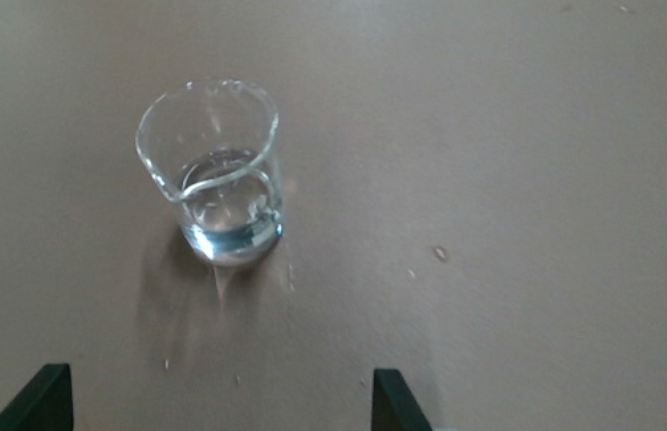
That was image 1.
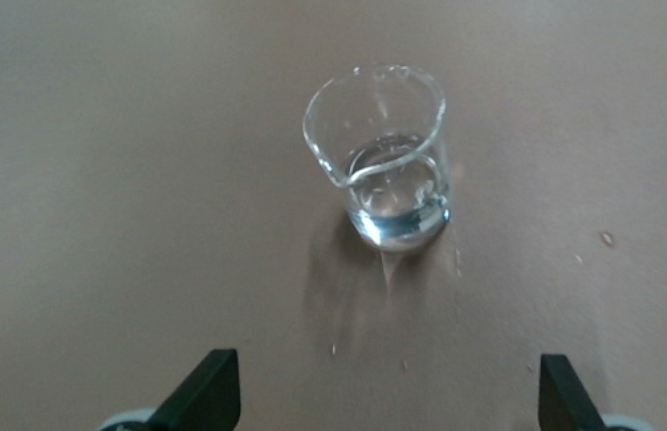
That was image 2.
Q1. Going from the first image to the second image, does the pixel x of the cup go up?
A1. yes

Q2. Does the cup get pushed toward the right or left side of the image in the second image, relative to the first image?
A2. right

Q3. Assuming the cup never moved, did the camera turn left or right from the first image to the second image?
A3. left

